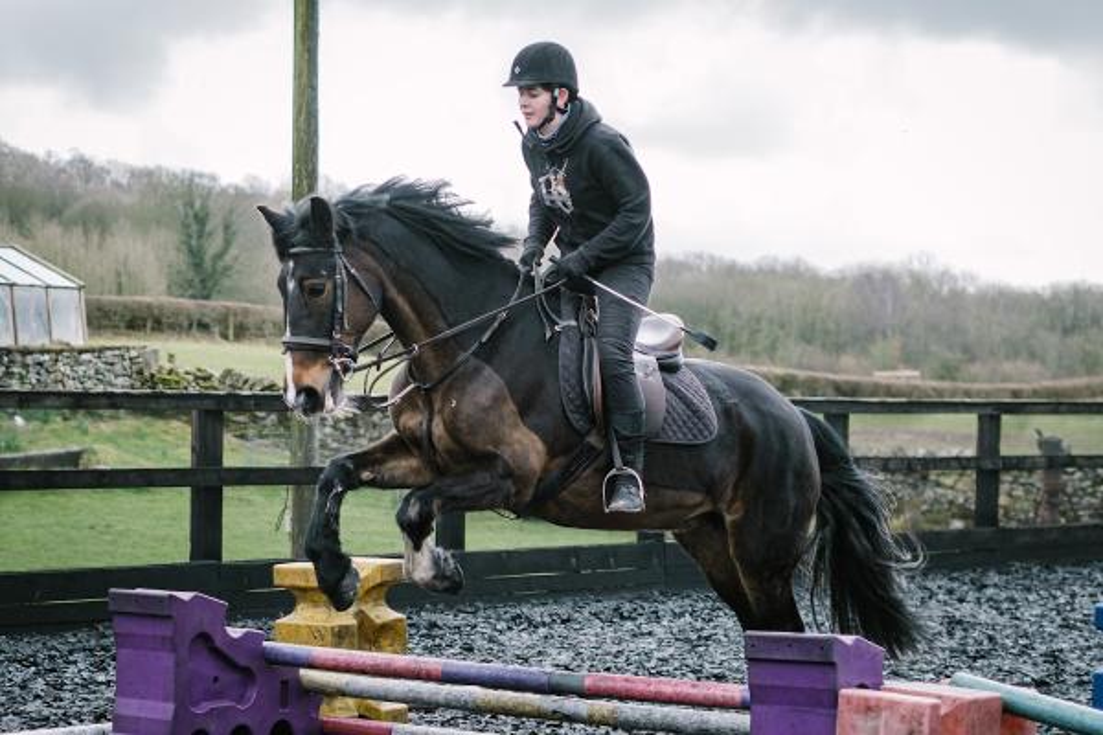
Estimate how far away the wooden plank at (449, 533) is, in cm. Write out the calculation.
Endpoints: (452, 512), (452, 550)
Real size ≈ 23.0 cm
Size in the image = 550 - 512 = 38 px
Focal length ≈ 2920 px
Distance from the camera = focal length × real size / size in the image = 2920 × 23.0 / 38 = 1767.4 cm
